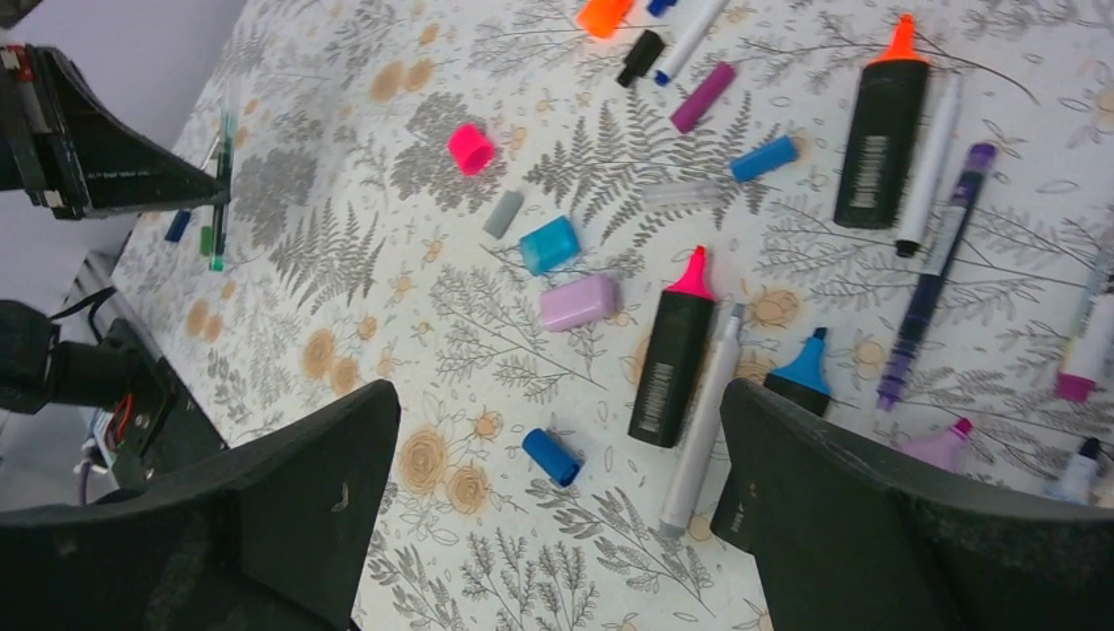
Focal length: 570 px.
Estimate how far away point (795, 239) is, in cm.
26.7
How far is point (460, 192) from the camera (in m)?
0.40
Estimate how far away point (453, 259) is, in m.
0.39
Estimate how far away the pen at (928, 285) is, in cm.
23.4
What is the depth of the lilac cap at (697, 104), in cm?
29.2
